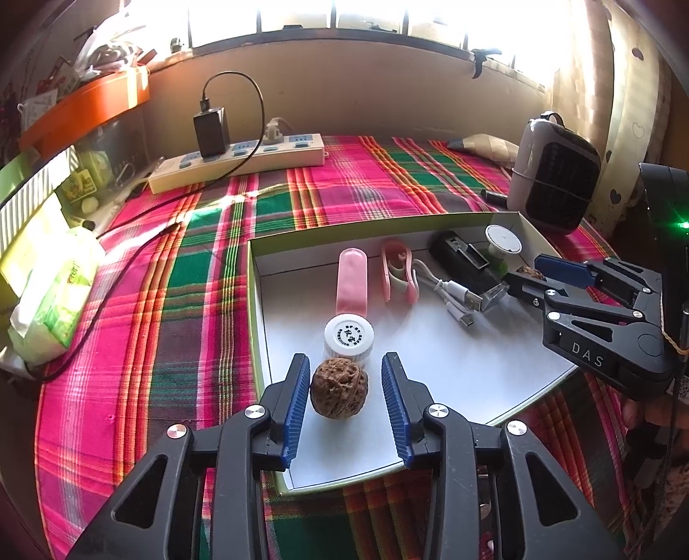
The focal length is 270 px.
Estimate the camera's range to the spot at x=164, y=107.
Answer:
Around 32.8 cm
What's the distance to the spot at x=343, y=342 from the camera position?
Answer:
Around 13.4 cm
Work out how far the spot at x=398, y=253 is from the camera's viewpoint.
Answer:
Around 18.3 cm
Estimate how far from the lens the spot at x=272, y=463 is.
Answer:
Around 6.5 cm
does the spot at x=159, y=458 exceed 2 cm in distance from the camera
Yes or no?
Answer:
Yes
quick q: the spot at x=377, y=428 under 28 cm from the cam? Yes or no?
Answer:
Yes
